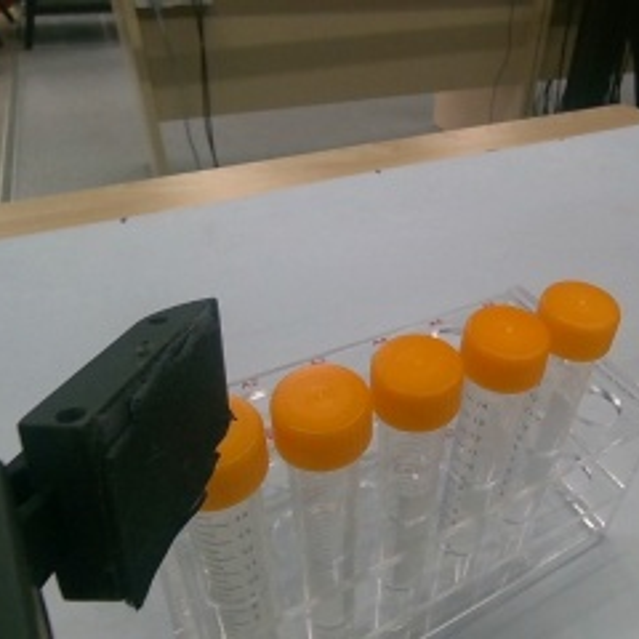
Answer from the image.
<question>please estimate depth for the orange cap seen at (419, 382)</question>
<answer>4.9 in, roughly.</answer>
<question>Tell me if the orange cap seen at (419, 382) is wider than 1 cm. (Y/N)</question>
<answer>Y.</answer>
